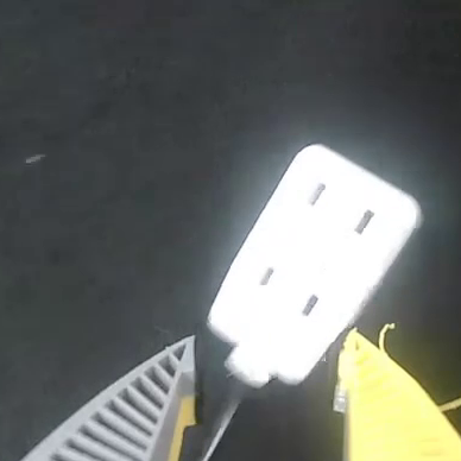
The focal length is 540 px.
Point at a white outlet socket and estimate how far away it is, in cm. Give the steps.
Location: (316, 254)
Opposite edges: (242, 380), (367, 171)
Size in pixels = √((367 − 242)² + (380 − 171)²) = 244 px
True size ≈ 6.3 cm
Depth = focal length × true size ÷ size in pixels = 540 × 6.3 ÷ 244 = 13.9 cm
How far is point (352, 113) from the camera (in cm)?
14.4
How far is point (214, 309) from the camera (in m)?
0.143
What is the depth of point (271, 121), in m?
0.143
